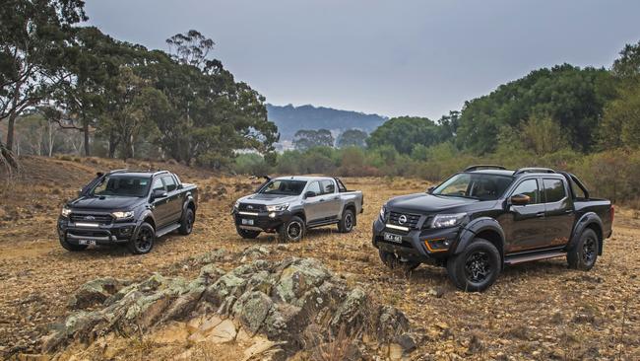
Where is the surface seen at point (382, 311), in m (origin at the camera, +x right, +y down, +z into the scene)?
(0.72, 1.50, 5.80)

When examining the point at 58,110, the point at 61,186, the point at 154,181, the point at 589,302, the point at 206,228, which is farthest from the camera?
the point at 58,110

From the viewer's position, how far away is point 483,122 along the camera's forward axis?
210ft

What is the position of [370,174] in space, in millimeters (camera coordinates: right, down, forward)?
(6102, -770, 60688)

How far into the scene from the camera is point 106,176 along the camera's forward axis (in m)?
12.0

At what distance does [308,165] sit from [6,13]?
5189 centimetres

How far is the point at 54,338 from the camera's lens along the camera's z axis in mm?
5617

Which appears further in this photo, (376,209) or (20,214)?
(376,209)

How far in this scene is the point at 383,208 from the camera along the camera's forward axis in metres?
8.20

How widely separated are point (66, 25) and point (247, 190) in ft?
40.6

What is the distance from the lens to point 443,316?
623 centimetres

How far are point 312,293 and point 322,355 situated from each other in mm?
1077

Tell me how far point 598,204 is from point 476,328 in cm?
500

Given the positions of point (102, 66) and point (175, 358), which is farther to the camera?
point (102, 66)

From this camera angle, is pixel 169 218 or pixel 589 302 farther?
pixel 169 218

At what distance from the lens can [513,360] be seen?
4.99m

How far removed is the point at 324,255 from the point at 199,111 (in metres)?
47.8

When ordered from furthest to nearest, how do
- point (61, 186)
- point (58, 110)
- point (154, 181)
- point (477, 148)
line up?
1. point (477, 148)
2. point (58, 110)
3. point (61, 186)
4. point (154, 181)

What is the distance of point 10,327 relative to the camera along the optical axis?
242 inches

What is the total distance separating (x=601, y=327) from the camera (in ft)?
19.5

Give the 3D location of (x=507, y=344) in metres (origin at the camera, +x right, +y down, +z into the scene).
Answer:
(2.00, 1.75, 5.37)

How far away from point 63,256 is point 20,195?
39.8 ft

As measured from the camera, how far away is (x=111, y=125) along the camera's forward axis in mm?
40969
